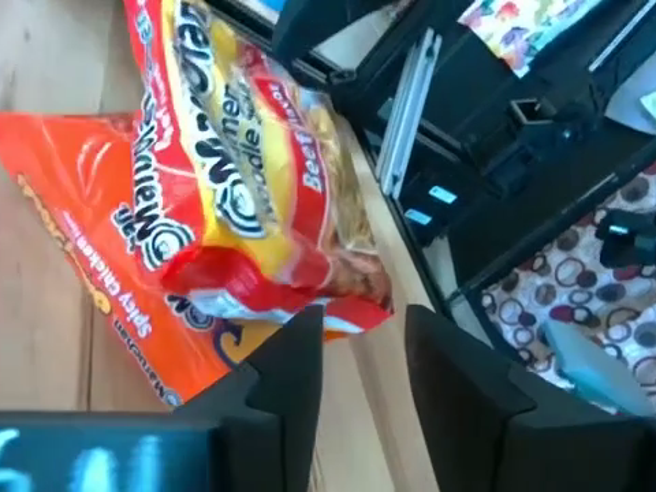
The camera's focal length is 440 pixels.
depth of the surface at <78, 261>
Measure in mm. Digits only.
151
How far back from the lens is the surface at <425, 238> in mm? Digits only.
611
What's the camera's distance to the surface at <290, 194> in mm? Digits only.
147
